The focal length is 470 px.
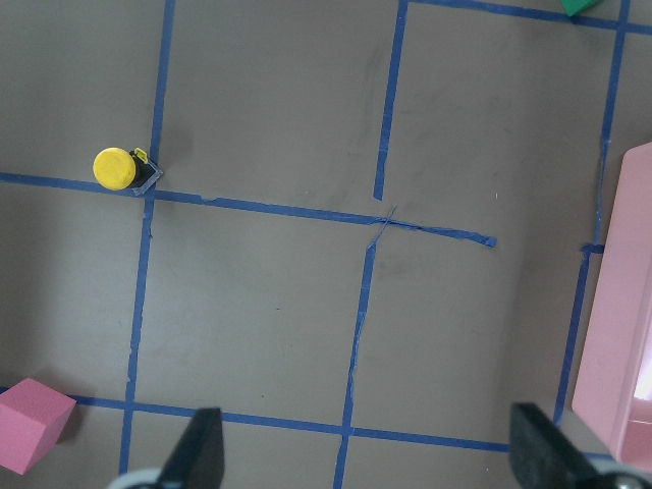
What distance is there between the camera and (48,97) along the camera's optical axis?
19.45 inches

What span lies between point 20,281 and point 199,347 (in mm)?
205

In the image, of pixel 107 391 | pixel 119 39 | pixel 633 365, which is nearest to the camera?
pixel 633 365

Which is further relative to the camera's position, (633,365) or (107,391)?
(107,391)

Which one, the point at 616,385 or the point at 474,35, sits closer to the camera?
the point at 616,385

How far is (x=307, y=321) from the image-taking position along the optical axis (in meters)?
0.518

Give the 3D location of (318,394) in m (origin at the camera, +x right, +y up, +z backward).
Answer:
(-0.010, -0.165, -0.525)

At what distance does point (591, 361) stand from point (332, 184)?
0.334 m

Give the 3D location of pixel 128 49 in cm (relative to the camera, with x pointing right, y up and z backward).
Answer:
(-20.6, 20.5, -49.1)

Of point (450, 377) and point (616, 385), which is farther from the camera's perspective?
point (450, 377)

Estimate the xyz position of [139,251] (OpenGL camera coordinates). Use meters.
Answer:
(-0.202, -0.005, -0.509)

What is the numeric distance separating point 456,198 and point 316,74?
0.650 ft

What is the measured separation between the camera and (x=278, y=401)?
52.5 cm

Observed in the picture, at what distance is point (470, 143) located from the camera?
0.504 m

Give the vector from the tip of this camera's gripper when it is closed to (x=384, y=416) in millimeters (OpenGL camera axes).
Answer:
(52, -132, -368)

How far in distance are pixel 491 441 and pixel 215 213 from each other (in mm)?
399

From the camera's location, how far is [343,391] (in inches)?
20.68

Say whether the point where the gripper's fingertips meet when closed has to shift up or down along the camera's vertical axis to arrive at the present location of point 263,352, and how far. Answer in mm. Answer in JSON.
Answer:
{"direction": "down", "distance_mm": 60}

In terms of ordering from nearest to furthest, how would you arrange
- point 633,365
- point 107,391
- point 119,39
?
point 633,365
point 119,39
point 107,391

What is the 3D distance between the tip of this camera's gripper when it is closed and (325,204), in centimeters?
36.2

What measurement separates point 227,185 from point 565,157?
0.363 metres

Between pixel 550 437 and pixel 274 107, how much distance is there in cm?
43.9

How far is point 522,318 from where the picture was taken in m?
0.521

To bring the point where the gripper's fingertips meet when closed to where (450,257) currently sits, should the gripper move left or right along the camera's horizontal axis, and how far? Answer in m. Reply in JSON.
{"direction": "right", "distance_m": 0.122}

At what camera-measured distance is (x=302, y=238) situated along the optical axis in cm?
51.0

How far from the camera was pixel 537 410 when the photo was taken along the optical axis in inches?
5.48

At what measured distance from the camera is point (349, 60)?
1.622 feet
